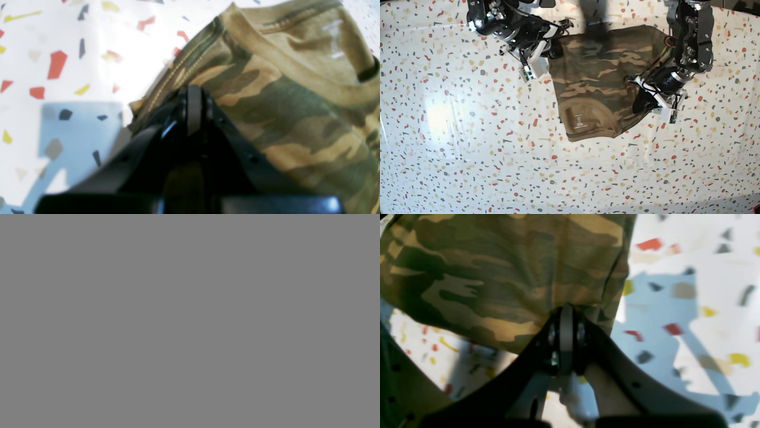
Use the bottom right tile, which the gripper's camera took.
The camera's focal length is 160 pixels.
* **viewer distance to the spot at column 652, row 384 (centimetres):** 5.7
